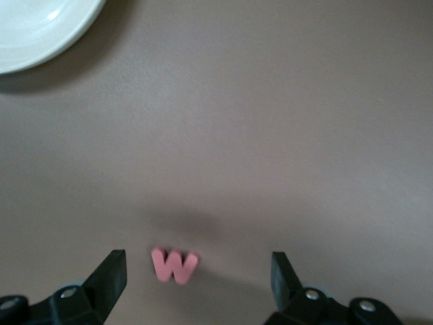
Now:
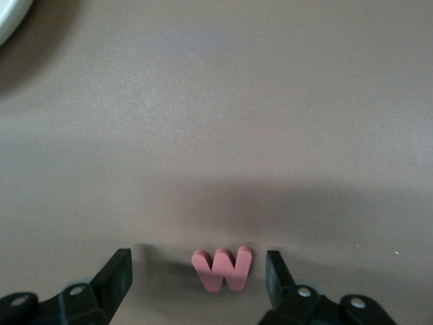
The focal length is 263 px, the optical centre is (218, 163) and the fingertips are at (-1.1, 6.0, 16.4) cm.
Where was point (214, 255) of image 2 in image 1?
[170, 253]
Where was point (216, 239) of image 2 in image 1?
[175, 242]
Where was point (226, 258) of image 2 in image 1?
[178, 258]
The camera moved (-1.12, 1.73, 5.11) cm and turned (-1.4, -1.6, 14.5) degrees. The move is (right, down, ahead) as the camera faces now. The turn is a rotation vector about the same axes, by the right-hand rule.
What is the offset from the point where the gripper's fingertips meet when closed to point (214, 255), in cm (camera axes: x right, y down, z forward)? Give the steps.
In image 1: (170, 253)
Lens distortion: small
Without the rotation = (170, 253) rotated by (1.4, 1.6, -14.5) degrees = (201, 254)
Disparity in x = 201 - 214 = -13 px
Pixels from centre = 201 - 218 = -17 px
Depth = (focal length * move right - pixels from centre * move ahead) / disparity = (263 * (-1.12) - (-17) * 5.11) / (-13) = (-294.56 - (-86.87)) / (-13) = -207.69 / (-13) = 16.0 cm
Right of the camera = (x - centre x) * depth / focal length = (214 - 218) * 16.0 / 263 = -0.2 cm
Down from the camera = (y - centre y) * depth / focal length = (255 - 163) * 16.0 / 263 = 5.6 cm
From the fingertips = (right, down, depth) - fingertips = (-0.2, 5.6, 16.0) - (-1.1, 6.0, 16.4) = (0.9, -0.4, -0.4) cm
Would the fingertips close on that exact spot? yes
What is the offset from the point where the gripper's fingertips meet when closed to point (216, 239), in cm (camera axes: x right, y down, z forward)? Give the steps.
In image 1: (175, 242)
Lens distortion: small
Without the rotation = (175, 242) rotated by (1.4, 1.6, -14.5) degrees = (203, 242)
Disparity in x = 203 - 216 = -13 px
Pixels from centre = 203 - 218 = -15 px
Depth = (focal length * move right - pixels from centre * move ahead) / disparity = (263 * (-1.12) - (-15) * 5.11) / (-13) = (-294.56 - (-76.65)) / (-13) = -217.91 / (-13) = 16.8 cm
Right of the camera = (x - centre x) * depth / focal length = (216 - 218) * 16.8 / 263 = -0.1 cm
Down from the camera = (y - centre y) * depth / focal length = (239 - 163) * 16.8 / 263 = 4.9 cm
From the fingertips = (right, down, depth) - fingertips = (-0.1, 4.9, 16.8) - (-1.1, 6.0, 16.4) = (1.0, -1.1, 0.4) cm
Would the fingertips close on that exact spot? maybe
